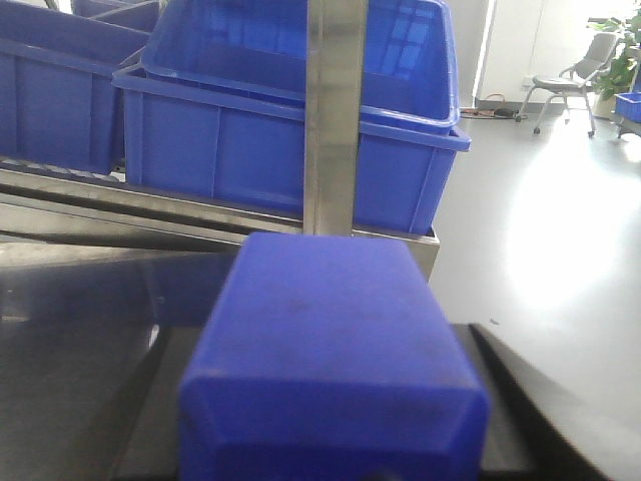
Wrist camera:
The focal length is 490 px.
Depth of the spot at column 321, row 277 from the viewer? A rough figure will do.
4 in

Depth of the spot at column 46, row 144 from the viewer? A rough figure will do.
28 in

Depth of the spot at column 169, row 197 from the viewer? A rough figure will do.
26 in

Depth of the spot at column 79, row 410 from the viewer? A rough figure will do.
16 in

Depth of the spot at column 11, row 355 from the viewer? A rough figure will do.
18 in

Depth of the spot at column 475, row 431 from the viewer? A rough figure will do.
3 in

